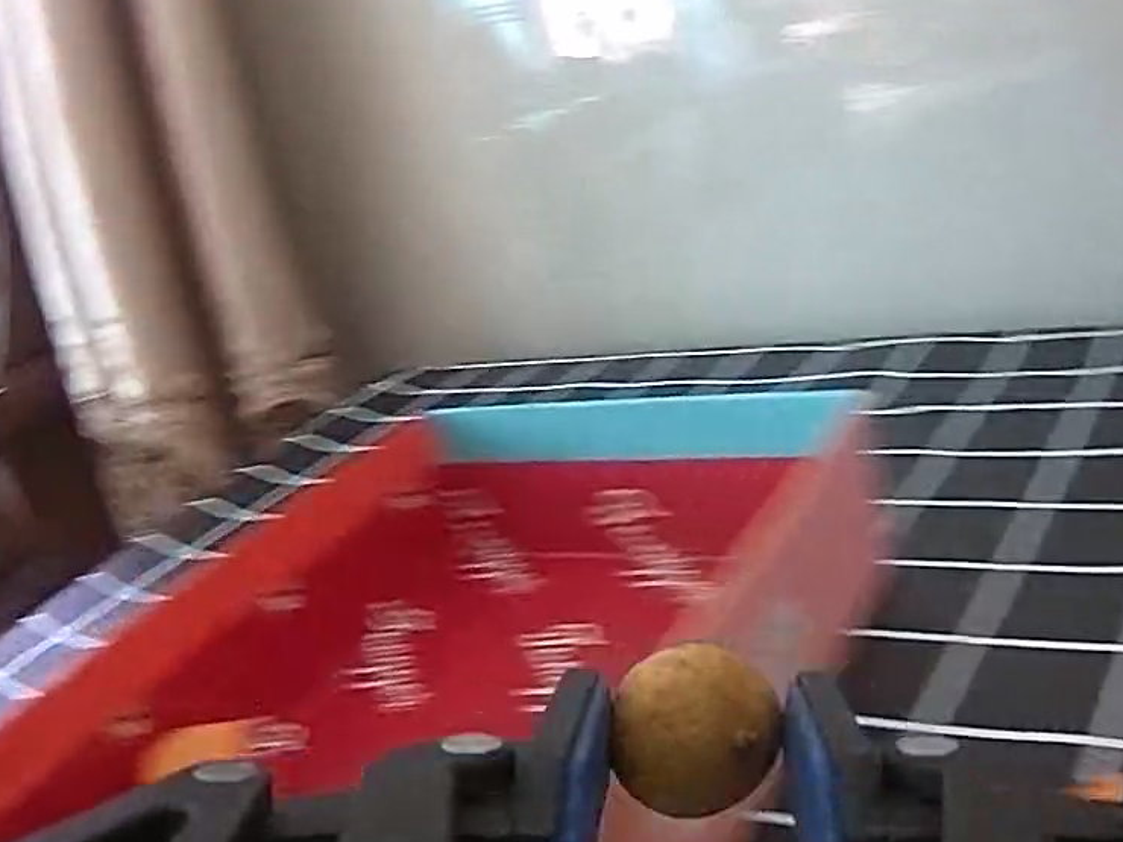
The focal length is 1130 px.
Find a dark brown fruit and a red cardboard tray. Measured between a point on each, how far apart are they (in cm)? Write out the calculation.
Dark brown fruit: pixel (695, 739), depth ≈ 11.5 cm
Red cardboard tray: pixel (477, 554), depth ≈ 41.3 cm
Difference in the image plane ≈ 8.3 cm
Depth difference = 41.3 − 11.5 = 29.8 cm
Distance = √(difference in the image plane² + depth difference²) = √(8.3² + 29.8²) = 30.9 cm
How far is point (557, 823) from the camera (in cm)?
9.3
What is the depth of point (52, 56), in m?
0.598
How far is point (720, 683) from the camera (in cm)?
11.8
